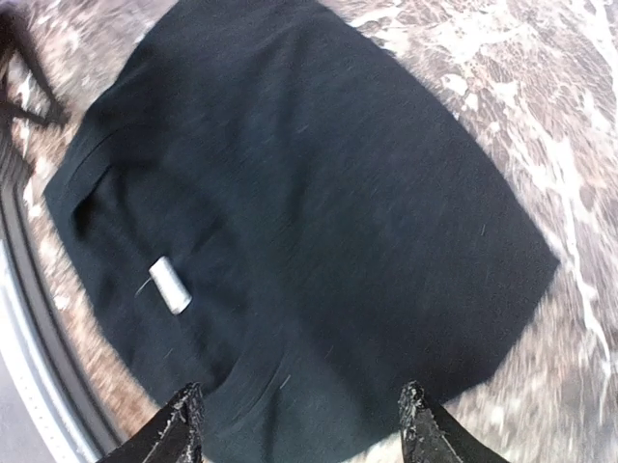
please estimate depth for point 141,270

approx. 18.6 cm

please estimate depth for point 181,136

approx. 19.3 cm

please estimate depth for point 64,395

approx. 21.2 cm

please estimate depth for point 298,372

approx. 17.0 cm

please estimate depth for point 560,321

approx. 15.2 cm

